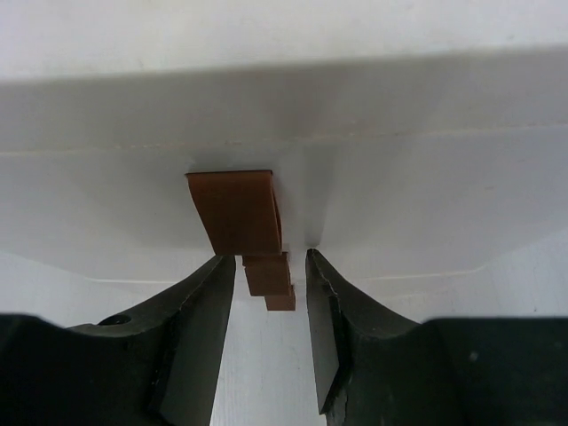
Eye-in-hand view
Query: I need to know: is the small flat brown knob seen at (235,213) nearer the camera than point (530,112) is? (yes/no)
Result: no
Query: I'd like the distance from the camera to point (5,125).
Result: roughly 72 mm
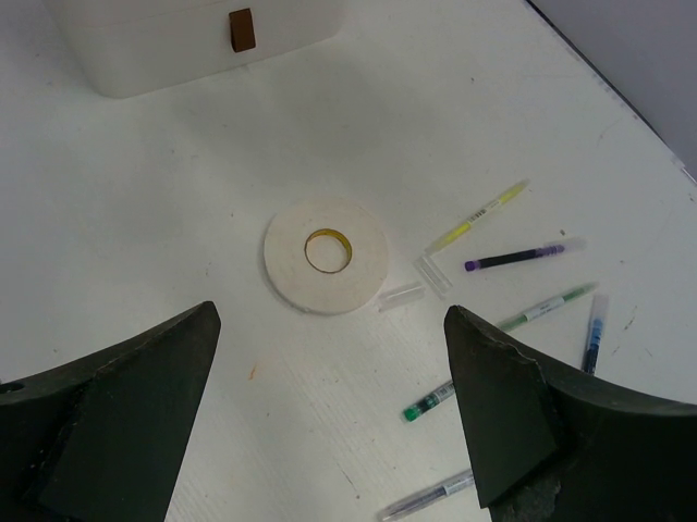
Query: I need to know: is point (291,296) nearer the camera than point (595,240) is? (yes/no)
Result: yes
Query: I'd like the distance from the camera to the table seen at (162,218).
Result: roughly 357 mm
